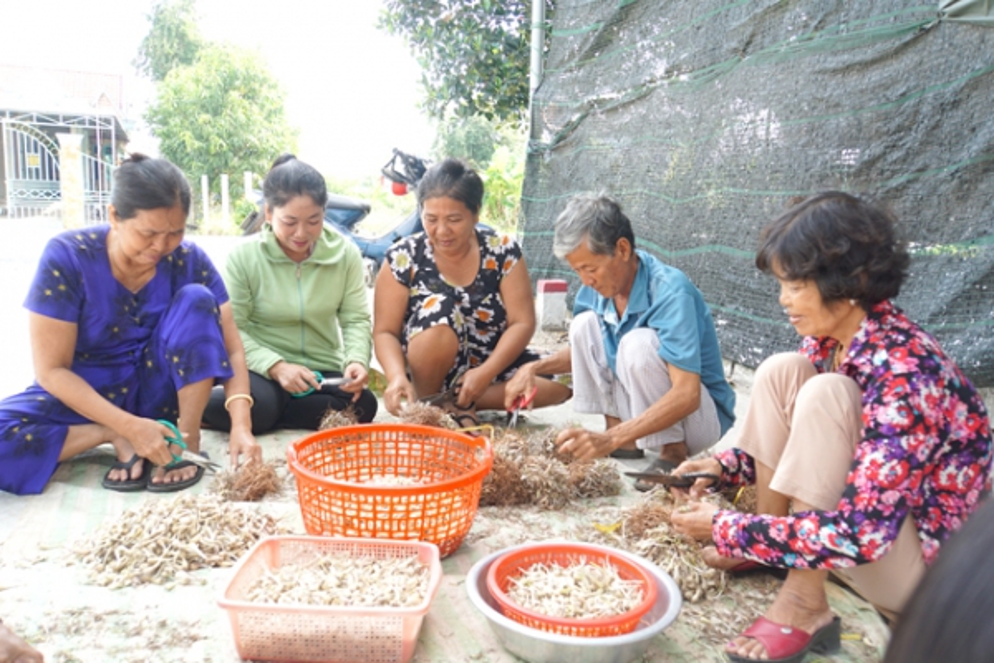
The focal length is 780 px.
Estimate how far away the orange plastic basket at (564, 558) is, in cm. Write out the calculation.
Endpoints: (485, 581), (657, 597)
Real span ≈ 40.4 cm
Span in the image = √((657 - 485)² + (597 - 581)²) = 173 px
Depth = focal length · real span / span in the image = 780 · 40.4 / 173 = 182.2 cm
